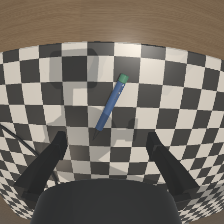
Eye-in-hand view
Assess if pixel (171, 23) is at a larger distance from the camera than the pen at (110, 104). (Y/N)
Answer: Y
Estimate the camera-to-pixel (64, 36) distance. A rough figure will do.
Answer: 804 mm
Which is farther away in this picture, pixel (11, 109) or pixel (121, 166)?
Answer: Pixel (121, 166)
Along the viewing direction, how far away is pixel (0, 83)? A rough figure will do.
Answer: 163 mm
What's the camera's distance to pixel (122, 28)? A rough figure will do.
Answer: 795 mm
